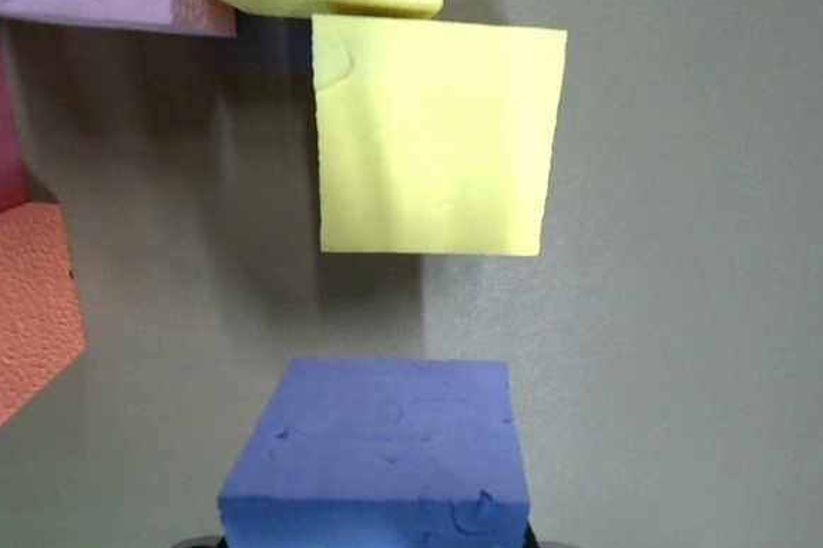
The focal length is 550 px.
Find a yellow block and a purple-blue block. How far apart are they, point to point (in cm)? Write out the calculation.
Yellow block: at (437, 110), depth: about 14.0 cm
Purple-blue block: at (373, 501), depth: about 10.3 cm
Difference in the image plane: about 8.8 cm
Depth difference = 14.0 - 10.3 = 3.7 cm
Straight-line distance = sqrt(difference in the image plane^2 + depth difference^2) = sqrt(8.8^2 + 3.7^2) = 9.5 cm
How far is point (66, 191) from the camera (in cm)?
19.7
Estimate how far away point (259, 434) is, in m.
0.12
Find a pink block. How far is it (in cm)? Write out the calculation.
Pixel: (23, 316)
Edges: (24, 204), (24, 403)
Size in pixels = 403 - 204 = 199 px
Actual size: about 6.7 cm
Depth = focal length * actual size / size in pixels = 550 * 6.7 / 199 = 18.5 cm
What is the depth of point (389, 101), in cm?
13.8
